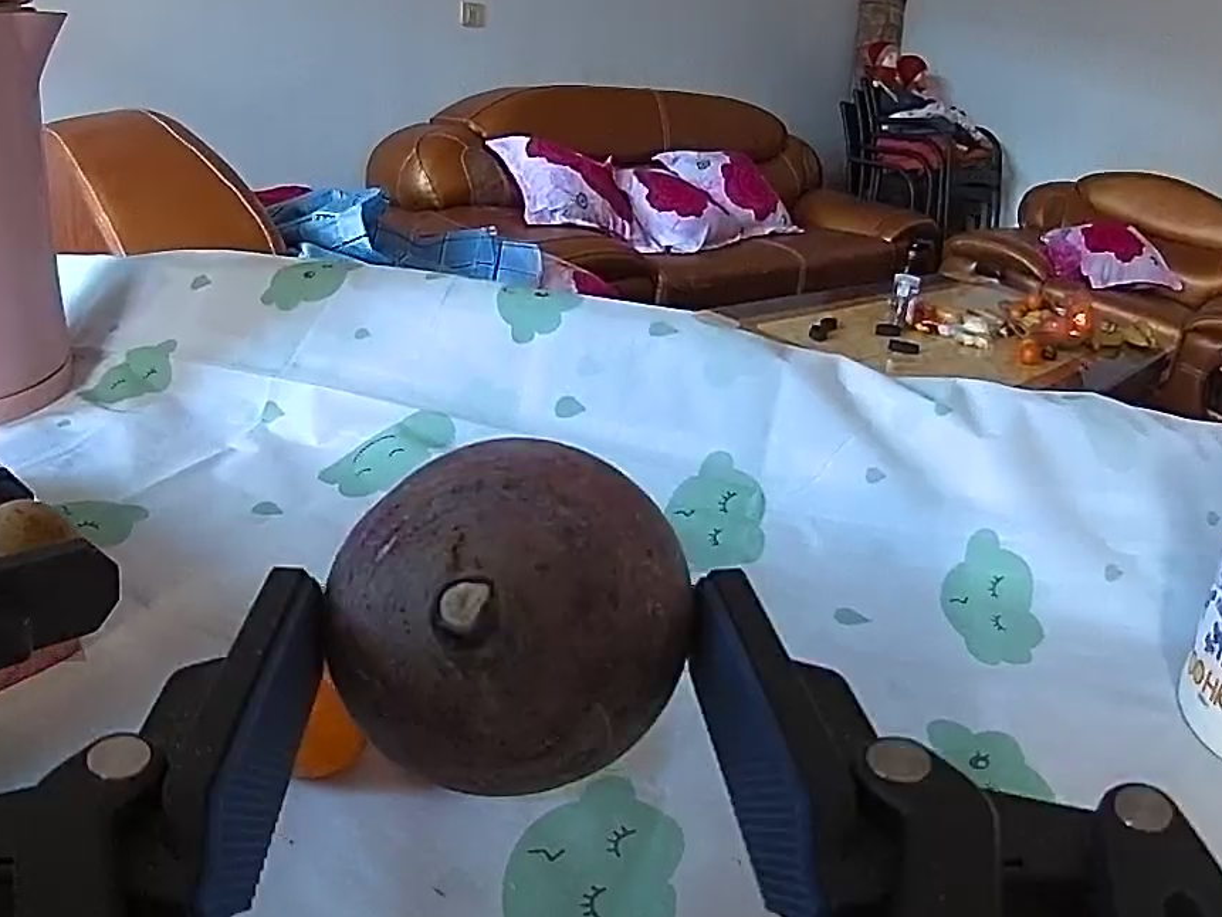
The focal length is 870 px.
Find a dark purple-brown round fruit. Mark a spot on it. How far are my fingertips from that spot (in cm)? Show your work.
Where the fingertips would meet: at (508, 603), depth ≈ 12.9 cm
Dark purple-brown round fruit: at (510, 615), depth ≈ 9.9 cm
Forward = object depth − fingertip depth = 9.9 − 12.9 = -3.0 cm
Right of the fingertips ≈ 0.0 cm
Down from the fingertips ≈ -0.7 cm
Straight-line distance = √(forward² + right² + down²) = √((-3.0)² + 0.0² + (-0.7)²) = 3.1 cm
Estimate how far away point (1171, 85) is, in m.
2.934
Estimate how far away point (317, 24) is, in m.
2.599
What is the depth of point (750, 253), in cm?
272.1
